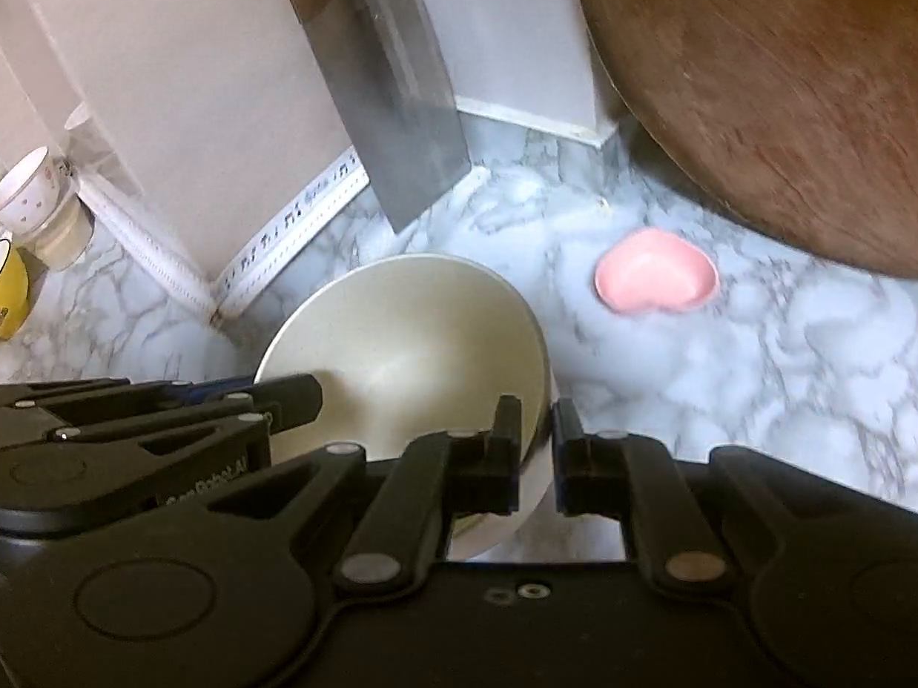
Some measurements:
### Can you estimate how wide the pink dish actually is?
About 78mm.

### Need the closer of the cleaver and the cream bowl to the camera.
The cream bowl.

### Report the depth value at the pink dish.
About 352mm.

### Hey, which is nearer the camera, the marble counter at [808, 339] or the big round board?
The big round board.

